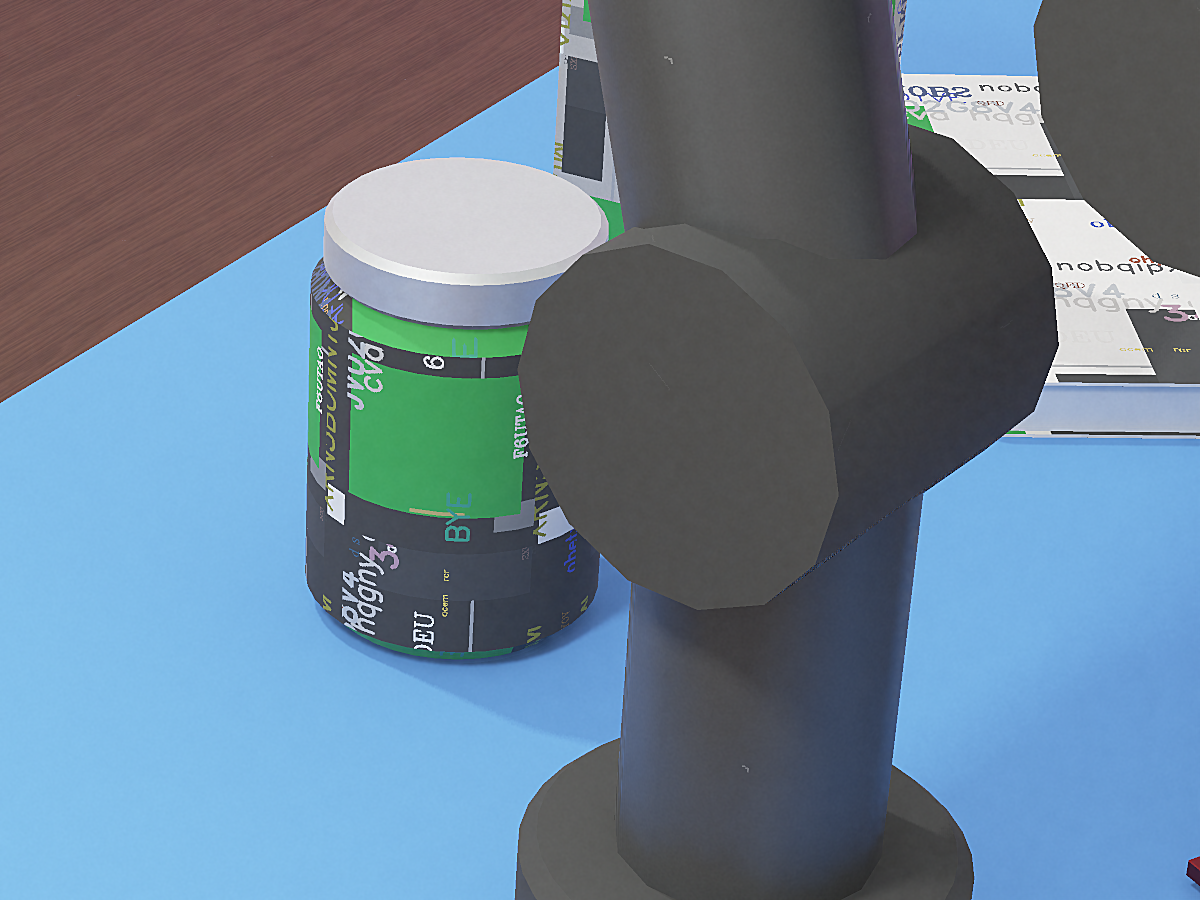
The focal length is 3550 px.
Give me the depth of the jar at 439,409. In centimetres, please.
86.4
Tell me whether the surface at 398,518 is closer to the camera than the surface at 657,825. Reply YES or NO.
NO
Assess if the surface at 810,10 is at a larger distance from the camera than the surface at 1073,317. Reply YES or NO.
NO
